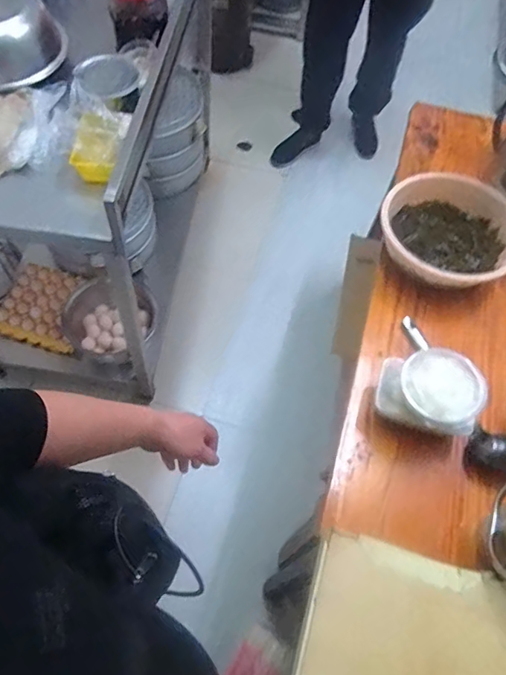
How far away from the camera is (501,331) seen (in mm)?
1042

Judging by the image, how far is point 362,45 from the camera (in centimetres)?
214.6

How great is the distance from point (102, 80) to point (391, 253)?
706 millimetres

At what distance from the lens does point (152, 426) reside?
58.7cm

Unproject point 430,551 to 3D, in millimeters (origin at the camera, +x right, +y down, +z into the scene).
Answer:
(290, 355, 804)

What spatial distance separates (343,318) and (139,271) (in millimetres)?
716

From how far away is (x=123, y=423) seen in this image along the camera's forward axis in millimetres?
551

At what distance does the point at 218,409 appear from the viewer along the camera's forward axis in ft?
5.585

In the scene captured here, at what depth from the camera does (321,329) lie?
1833 millimetres

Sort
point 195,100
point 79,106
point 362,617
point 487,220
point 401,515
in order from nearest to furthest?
point 362,617
point 401,515
point 79,106
point 487,220
point 195,100

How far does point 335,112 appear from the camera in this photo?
233.5cm

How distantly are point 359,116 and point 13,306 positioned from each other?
1.703 m

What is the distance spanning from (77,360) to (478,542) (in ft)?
3.978

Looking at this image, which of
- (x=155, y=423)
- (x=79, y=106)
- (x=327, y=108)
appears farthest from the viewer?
(x=327, y=108)

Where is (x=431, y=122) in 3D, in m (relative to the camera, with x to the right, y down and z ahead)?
(0.450, -0.540, 1.368)

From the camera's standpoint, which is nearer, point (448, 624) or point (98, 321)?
point (448, 624)

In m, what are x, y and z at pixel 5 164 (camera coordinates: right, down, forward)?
(-0.515, -0.354, 1.012)

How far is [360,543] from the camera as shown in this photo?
2.382ft

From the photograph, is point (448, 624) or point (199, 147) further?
point (199, 147)

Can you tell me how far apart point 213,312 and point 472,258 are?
1.045 m

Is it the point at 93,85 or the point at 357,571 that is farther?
the point at 93,85

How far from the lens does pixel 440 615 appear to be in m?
0.694

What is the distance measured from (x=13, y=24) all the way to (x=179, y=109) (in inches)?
27.96
